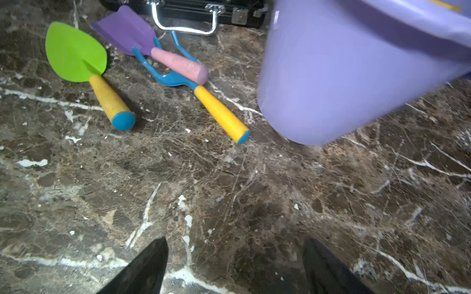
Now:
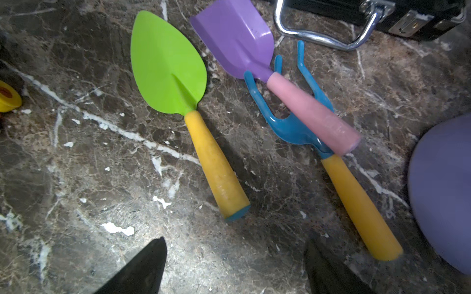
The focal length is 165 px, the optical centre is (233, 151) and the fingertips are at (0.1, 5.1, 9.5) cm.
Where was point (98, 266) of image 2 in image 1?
[12, 192]
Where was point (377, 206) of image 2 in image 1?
[241, 117]
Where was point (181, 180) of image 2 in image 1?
[90, 122]
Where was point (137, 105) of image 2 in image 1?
[53, 81]
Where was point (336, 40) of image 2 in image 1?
[201, 31]
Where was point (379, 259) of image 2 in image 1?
[239, 144]
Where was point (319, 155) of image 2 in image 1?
[192, 90]
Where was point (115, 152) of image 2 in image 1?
[32, 112]
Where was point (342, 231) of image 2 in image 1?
[217, 136]
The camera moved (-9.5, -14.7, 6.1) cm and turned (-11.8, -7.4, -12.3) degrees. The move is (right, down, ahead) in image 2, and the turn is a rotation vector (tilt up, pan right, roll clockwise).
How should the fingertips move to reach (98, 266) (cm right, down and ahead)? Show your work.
In image 1: (12, 192)
Lens distortion: small
Corrected for the turn = (12, 192) rotated by (11.8, 7.4, 12.3) degrees = (63, 115)
Disparity in y = 115 − 266 = -151 px
Pixels from centre = 115 − 151 = -36 px
Depth = (focal length × move down − pixels from centre × move ahead) / disparity = (165 × (-14.7) − (-36) × 6.1) / (-151) = (-2425.5 − (-219.6)) / (-151) = -2205.9 / (-151) = 14.6 cm
Right of the camera ≈ -12.0 cm
Down from the camera ≈ 9.5 cm
Offset = (right, down, depth) − fingertips = (-12.0, 9.5, 14.6) − (0.1, 5.1, 9.5) = (-12.1, 4.4, 5.1) cm
Would the fingertips close on that exact spot? no
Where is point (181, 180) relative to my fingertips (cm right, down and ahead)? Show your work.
In image 1: (90, 122)
Lens distortion: small
Corrected for the turn = (90, 122) rotated by (11.8, 7.4, 12.3) degrees = (127, 62)
Disparity in y = 62 − 180 = -118 px
Pixels from centre = 62 − 151 = -89 px
Depth = (focal length × move down − pixels from centre × move ahead) / disparity = (165 × (-14.7) − (-89) × 6.1) / (-118) = (-2425.5 − (-542.9)) / (-118) = -1882.6 / (-118) = 16.0 cm
Right of the camera ≈ -5.0 cm
Down from the camera ≈ 2.6 cm
Offset = (right, down, depth) − fingertips = (-5.0, 2.6, 16.0) − (0.1, 5.1, 9.5) = (-5.1, -2.5, 6.5) cm
Would the fingertips close on that exact spot? no
